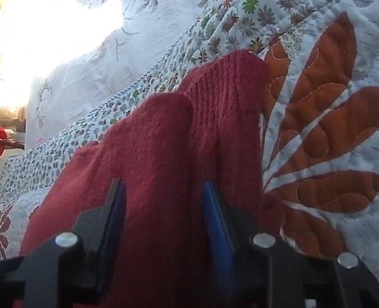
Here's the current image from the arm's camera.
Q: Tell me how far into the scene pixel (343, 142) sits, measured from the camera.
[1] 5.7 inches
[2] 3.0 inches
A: [1] 5.7 inches
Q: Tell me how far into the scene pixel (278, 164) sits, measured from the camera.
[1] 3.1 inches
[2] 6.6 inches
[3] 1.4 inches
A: [2] 6.6 inches
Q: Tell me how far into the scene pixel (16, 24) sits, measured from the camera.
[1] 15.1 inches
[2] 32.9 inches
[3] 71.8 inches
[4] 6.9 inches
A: [3] 71.8 inches
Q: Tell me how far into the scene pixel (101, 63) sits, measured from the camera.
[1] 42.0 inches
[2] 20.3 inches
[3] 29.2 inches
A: [3] 29.2 inches
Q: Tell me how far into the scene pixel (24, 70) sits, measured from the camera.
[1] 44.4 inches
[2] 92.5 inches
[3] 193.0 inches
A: [2] 92.5 inches
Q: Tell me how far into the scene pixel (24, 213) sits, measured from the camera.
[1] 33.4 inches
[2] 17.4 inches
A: [2] 17.4 inches
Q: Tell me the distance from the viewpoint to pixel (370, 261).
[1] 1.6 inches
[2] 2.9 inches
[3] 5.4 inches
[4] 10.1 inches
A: [3] 5.4 inches
